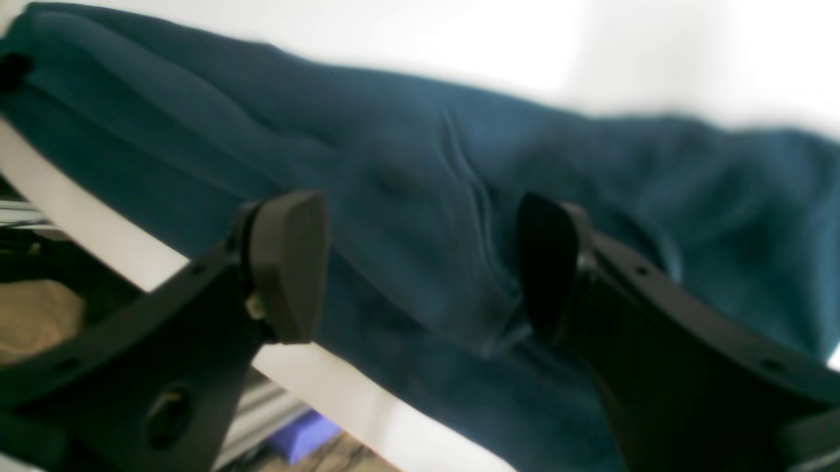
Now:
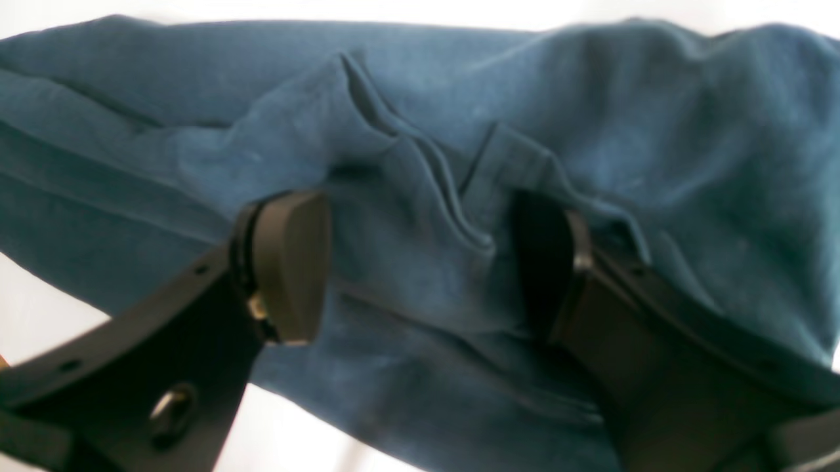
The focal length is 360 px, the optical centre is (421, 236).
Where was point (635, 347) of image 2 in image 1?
on the gripper
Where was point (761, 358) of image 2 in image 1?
on the gripper
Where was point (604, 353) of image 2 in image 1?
on the gripper
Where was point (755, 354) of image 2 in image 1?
on the gripper
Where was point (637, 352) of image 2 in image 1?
on the gripper
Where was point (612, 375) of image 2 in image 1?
on the gripper
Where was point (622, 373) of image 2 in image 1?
on the gripper
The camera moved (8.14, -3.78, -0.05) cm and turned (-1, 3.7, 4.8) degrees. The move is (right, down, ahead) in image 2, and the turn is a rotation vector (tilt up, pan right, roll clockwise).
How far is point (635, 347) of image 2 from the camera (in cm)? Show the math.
In image 1: it moves with the camera, so can't triangulate
Depth by eye ≈ 6.7 cm
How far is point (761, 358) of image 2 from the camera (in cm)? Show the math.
In image 1: it moves with the camera, so can't triangulate
Depth by eye ≈ 5.2 cm
